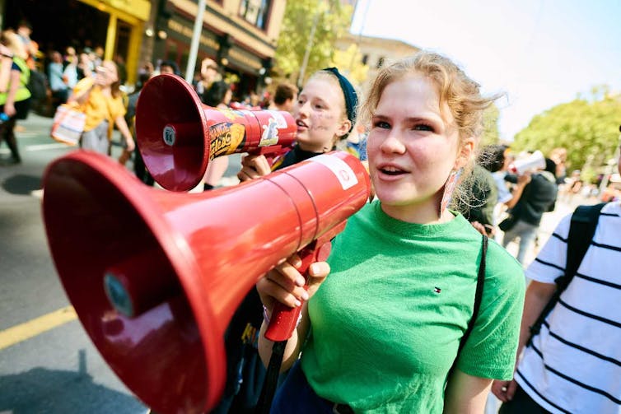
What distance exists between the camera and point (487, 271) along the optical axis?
1151 millimetres

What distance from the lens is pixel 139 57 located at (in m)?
15.7

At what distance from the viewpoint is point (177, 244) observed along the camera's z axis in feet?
1.84

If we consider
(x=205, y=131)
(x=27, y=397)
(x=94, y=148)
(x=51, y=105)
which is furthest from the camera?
(x=51, y=105)

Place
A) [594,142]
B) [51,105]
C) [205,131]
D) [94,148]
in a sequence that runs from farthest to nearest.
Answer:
[594,142], [51,105], [94,148], [205,131]

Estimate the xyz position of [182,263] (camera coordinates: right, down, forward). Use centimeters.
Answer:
(-19, 8, 55)

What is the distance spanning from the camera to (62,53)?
15.2 metres

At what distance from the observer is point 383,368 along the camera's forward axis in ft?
3.72

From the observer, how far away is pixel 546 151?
38.1 meters

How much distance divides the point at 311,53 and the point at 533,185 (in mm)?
25823

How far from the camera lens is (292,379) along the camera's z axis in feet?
4.65

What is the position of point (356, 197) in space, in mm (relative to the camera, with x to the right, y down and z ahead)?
(134, -27, 1083)

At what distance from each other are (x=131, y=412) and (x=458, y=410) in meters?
2.06

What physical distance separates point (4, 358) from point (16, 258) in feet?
4.51

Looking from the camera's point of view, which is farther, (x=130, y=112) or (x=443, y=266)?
(x=130, y=112)

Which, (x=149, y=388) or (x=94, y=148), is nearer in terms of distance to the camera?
(x=149, y=388)

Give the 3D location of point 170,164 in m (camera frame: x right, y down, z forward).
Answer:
(-0.62, -0.19, 1.64)

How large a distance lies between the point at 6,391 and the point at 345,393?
2174mm

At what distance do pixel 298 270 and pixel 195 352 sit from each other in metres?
0.40

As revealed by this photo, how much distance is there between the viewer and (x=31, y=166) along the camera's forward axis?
5.78m

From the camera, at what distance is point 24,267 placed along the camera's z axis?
3.31 metres

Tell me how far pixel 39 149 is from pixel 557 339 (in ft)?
26.5

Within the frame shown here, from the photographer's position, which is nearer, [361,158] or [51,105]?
[361,158]
